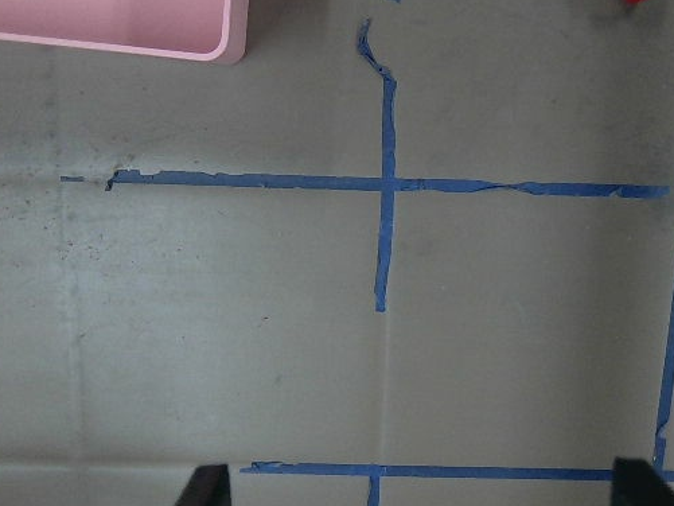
How far does the surface at (402, 14) lie from the point of view of this shot? Roughly is fine.
461mm

The surface at (151, 493) is how far from the camera? Roughly is fine.
538mm

Could you tell me how far apart the surface at (162, 443) and the surface at (402, 14) really are? Roughly is fine.
393mm

